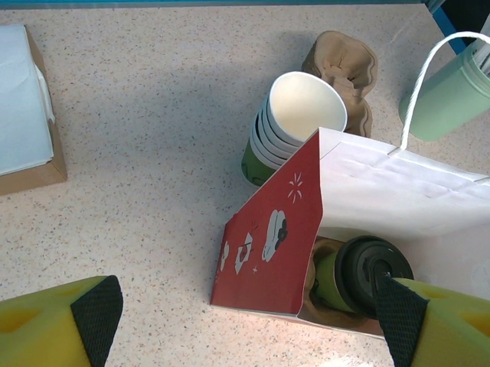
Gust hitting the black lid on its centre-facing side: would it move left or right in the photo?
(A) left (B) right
B
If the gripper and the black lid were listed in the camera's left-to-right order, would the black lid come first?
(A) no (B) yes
A
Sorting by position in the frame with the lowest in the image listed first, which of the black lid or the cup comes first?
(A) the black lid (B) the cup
A
